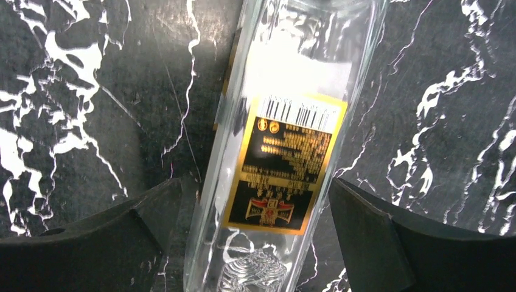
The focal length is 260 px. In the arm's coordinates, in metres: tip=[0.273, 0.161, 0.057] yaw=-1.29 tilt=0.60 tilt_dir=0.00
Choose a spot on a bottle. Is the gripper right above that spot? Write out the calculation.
Bottle: pixel (255, 230)
Spot straight below the gripper: (255, 182)
Offset right in the picture ≈ -0.003 m
Offset up in the picture ≈ -0.019 m
Picture right, in the arm's axes = (cos(yaw), sin(yaw)) = (cos(-1.29), sin(-1.29)) = (0.277, -0.961)
Picture up, in the arm's axes = (-sin(yaw), cos(yaw)) = (0.961, 0.277)
Move = offset right × picture right + offset up × picture up = -0.003 × (0.277, -0.961) + (-0.019) × (0.961, 0.277) = (-0.019, -0.002) m
New position = tip + move = (0.273, 0.161) + (-0.019, -0.002) = (0.254, 0.159) m
Distance to move = √((-0.019)² + (-0.002)²) = 0.019 m
Lined up (within 0.02 m)? 0.019 < 0.02, so yes
